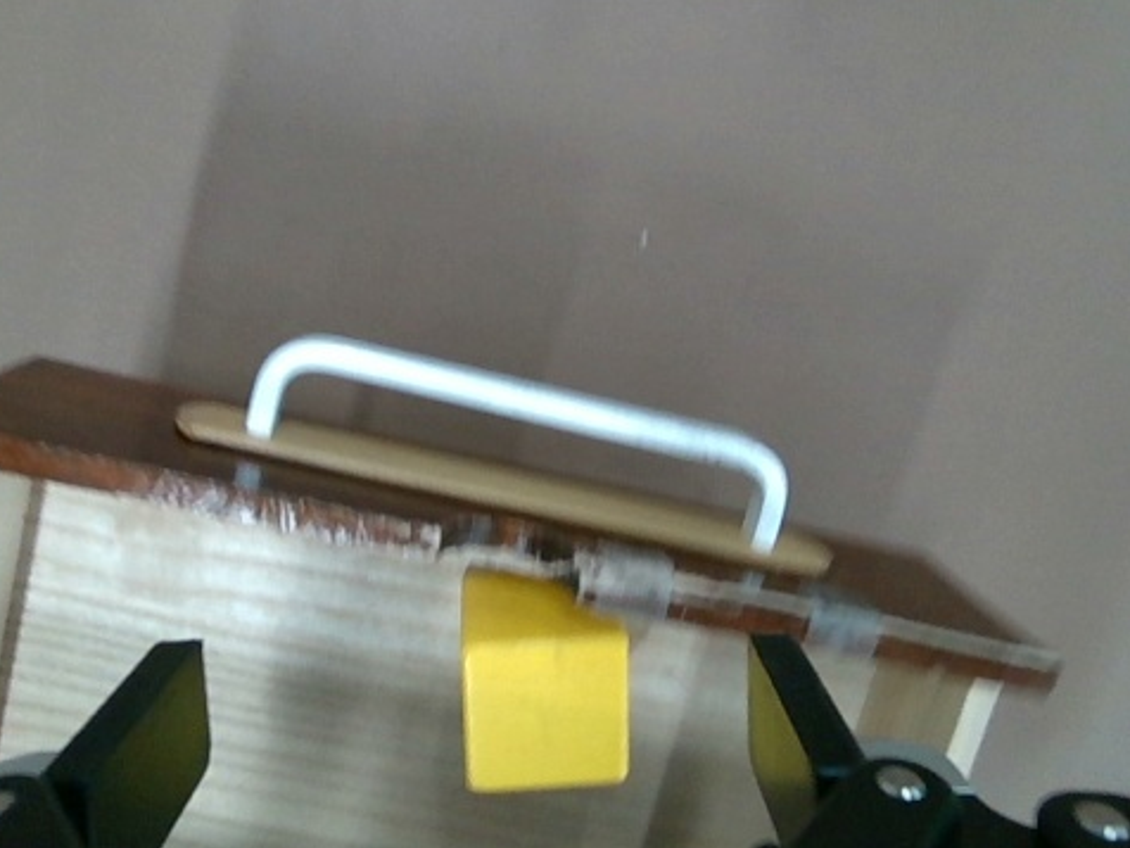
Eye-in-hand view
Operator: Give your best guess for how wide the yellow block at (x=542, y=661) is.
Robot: Close to 4.6 centimeters.
